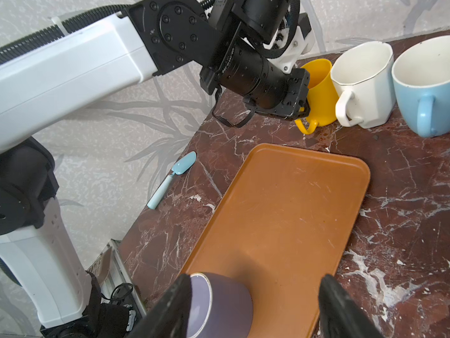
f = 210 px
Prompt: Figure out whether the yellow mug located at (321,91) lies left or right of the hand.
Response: Right.

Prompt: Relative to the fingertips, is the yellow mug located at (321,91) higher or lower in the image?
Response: Higher.

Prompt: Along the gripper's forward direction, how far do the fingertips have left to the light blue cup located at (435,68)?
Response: ~24.8 centimeters.

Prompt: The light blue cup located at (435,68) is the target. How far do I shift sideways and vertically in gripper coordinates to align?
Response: Right by 25.5 centimeters / up by 6.2 centimeters.

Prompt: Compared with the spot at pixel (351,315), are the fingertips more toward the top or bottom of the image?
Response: Top.

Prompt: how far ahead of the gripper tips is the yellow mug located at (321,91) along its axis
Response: ~32.8 centimeters.

